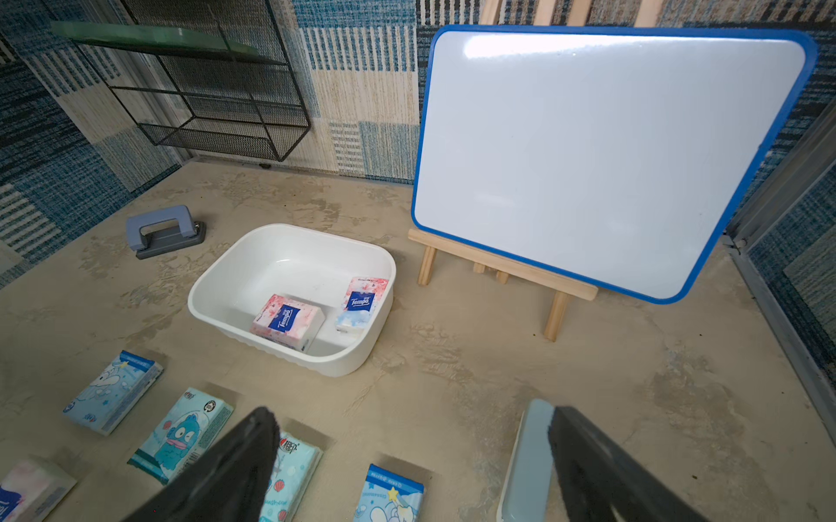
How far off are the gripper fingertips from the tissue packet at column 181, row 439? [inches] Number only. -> 12.8
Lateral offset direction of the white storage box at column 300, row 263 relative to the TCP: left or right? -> left
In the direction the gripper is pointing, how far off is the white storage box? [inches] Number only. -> 14.0
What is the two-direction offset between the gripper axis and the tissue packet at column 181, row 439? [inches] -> left 9.1, down 7.6
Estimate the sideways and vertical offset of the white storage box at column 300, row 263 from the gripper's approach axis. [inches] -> left 7.3, down 5.2
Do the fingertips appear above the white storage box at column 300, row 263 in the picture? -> no
